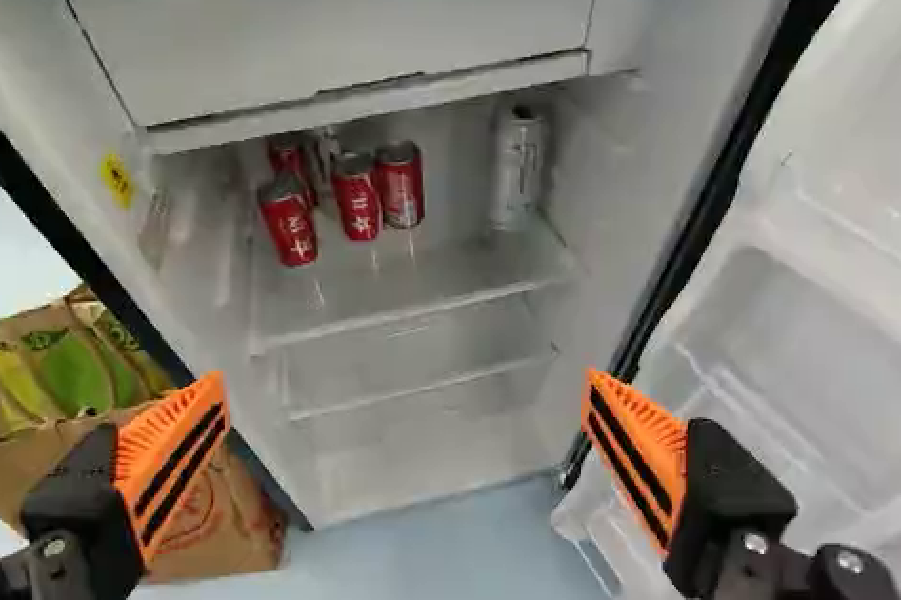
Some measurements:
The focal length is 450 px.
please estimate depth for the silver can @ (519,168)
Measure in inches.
20.3
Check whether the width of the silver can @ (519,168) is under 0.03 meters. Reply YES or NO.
NO.
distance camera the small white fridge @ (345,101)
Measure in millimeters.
339
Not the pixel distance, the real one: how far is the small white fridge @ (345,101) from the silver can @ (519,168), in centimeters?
24.9
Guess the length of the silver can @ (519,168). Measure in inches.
5.7
